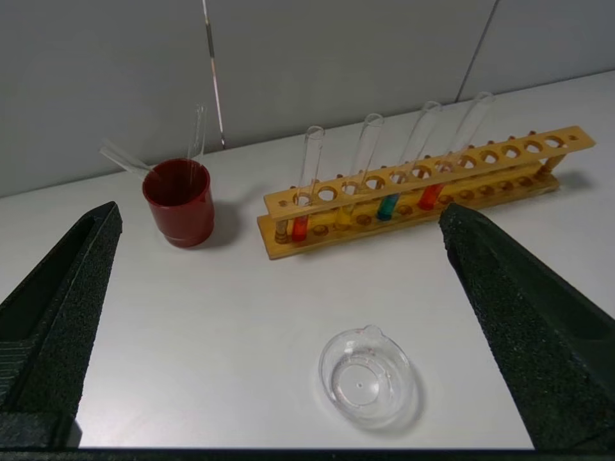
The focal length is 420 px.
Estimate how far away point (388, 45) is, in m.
0.584
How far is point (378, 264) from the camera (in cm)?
50.4
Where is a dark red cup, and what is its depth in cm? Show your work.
Location: (178, 183)
Edge pixels: (173, 159), (184, 246)
Span in the image = sqrt((184 - 173)^2 + (246 - 159)^2) = 88 px
True span ≈ 11.0 cm
Distance from the camera = focal length * true span / span in the image = 420 * 11.0 / 88 = 52.5 cm
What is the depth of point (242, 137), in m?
0.657
